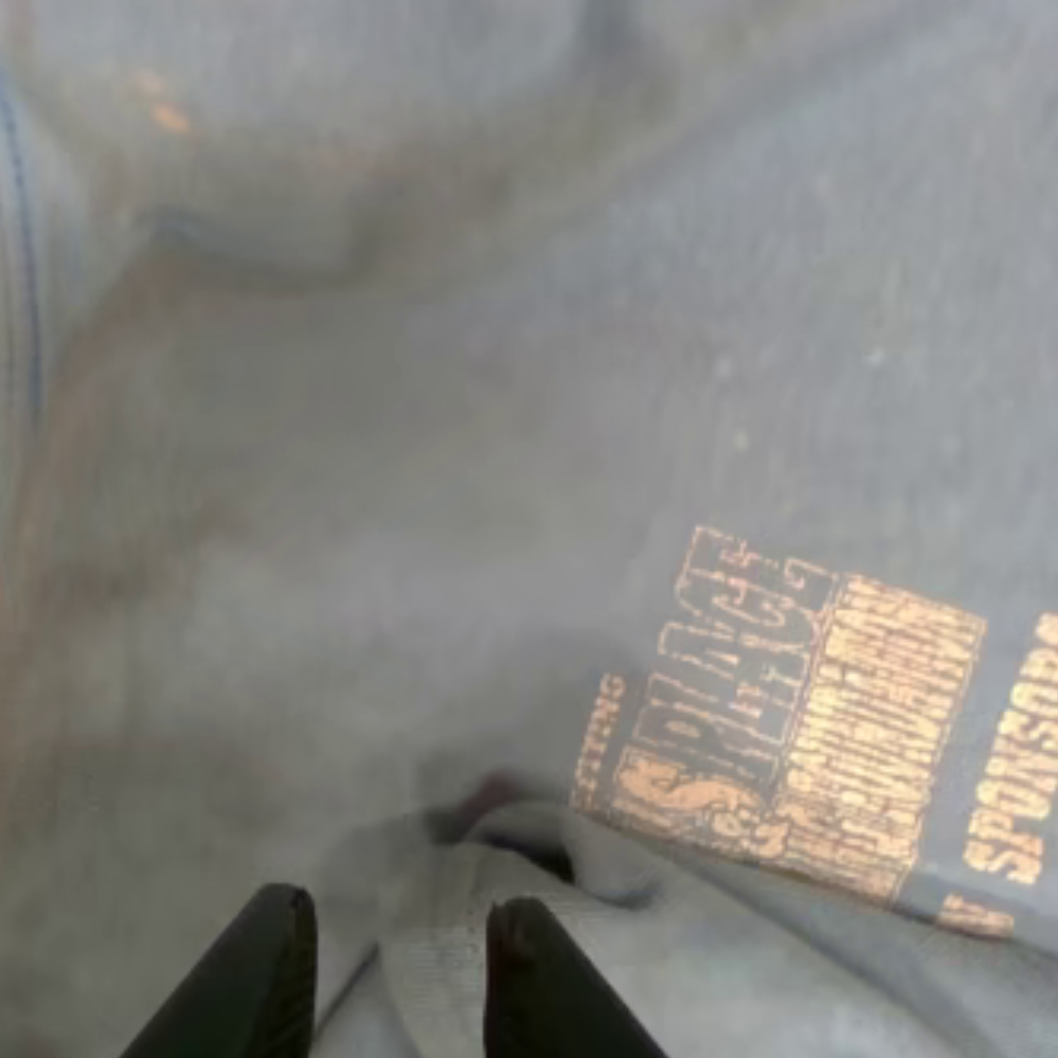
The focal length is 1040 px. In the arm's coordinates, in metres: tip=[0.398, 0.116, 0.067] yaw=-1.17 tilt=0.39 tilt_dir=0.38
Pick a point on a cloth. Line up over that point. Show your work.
Cloth: at (675, 414)
Spot straight below the gripper: (397, 757)
Offset right in the picture ≈ 0.043 m
Offset up in the picture ≈ 0.055 m
Picture right, in the arm's axes = (cos(yaw), sin(yaw)) = (cos(-1.17), sin(-1.17)) = (0.390, -0.921)
Picture up, in the arm's axes = (-sin(yaw), cos(yaw)) = (0.921, 0.390)
Move = offset right × picture right + offset up × picture up = 0.043 × (0.390, -0.921) + 0.055 × (0.921, 0.390) = (0.067, -0.018) m
Target = tip + move = (0.398, 0.116) + (0.067, -0.018) = (0.465, 0.098) m
Length of the move = √(0.067² + (-0.018)²) = 0.069 m
Lined up before the move (within 0.02 m)? 0.069 ≥ 0.02, so no
